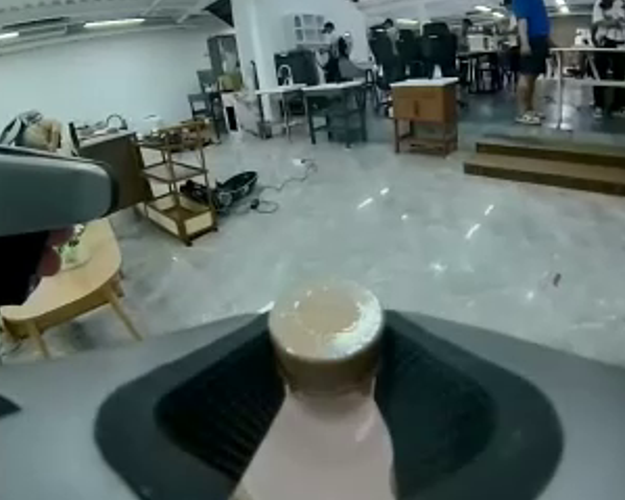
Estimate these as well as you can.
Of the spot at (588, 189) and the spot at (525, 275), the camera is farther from the spot at (588, 189).
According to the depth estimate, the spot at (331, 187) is 2.61 meters from the camera.
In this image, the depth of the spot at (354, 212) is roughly 2.18 meters.
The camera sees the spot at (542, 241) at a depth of 1.50 meters.
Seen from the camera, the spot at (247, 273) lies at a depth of 1.76 meters.
